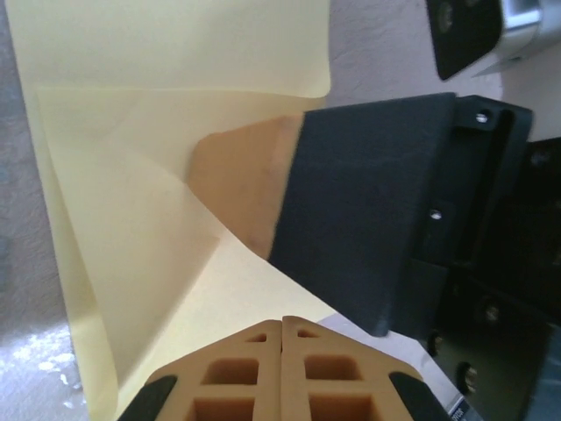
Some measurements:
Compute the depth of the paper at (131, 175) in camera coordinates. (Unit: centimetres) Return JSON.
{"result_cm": 10}

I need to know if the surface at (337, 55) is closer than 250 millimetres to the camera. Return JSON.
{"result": true}

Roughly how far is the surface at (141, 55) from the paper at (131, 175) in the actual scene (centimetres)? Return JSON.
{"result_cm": 3}

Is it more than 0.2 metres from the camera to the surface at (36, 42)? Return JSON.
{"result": false}

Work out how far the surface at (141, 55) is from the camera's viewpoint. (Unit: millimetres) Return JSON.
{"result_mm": 89}

